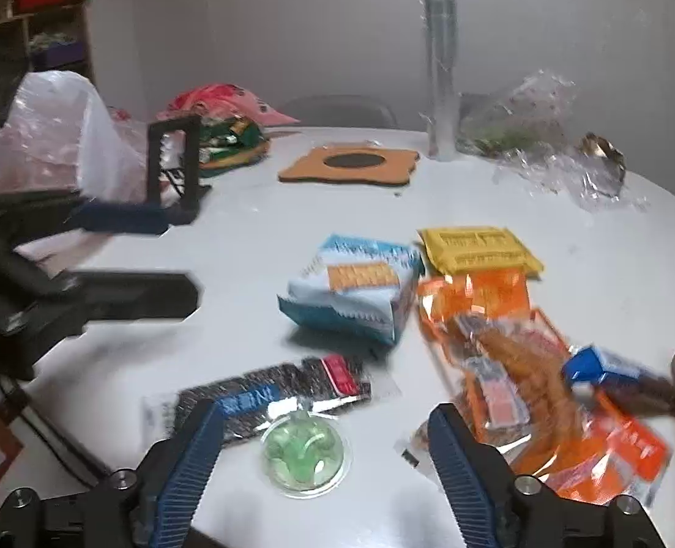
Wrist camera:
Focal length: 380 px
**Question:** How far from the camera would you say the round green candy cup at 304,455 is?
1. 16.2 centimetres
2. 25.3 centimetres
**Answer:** 1

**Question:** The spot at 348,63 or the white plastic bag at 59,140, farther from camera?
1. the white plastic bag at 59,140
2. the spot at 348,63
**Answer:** 2

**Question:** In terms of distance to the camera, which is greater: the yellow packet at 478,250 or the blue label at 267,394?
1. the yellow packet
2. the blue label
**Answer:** 1

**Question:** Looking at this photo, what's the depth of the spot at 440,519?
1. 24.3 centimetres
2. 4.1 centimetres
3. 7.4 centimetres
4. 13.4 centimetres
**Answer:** 4

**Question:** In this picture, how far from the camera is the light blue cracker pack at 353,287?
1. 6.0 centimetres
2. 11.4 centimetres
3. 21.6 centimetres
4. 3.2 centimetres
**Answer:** 3

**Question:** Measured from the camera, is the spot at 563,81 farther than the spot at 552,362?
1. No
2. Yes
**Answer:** 2

